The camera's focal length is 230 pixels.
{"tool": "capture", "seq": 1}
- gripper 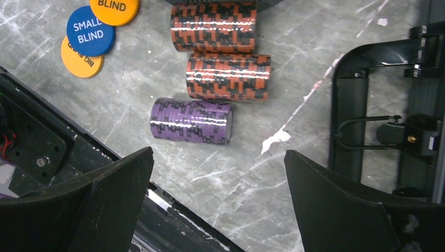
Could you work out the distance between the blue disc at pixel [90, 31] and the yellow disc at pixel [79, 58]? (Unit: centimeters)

Somewhere around 3.3 centimetres.

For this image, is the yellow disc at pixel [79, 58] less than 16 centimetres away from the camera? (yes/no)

No.

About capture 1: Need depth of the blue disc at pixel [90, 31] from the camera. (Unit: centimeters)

It's roughly 22.4 centimetres from the lens.

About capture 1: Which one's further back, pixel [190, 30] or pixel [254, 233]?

Pixel [254, 233] is deeper.

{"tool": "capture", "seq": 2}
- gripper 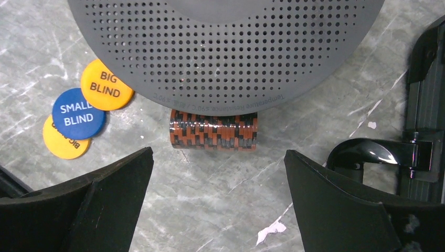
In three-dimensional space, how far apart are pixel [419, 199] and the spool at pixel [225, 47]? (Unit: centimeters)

Close to 18.0 centimetres.

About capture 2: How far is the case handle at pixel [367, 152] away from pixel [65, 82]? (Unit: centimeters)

I get 27.5 centimetres.

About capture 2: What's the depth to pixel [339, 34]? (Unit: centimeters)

Estimated at 13.0 centimetres.

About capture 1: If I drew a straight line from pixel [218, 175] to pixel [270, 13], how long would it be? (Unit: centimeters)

Around 16.2 centimetres.

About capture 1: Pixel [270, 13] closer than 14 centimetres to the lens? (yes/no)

No.

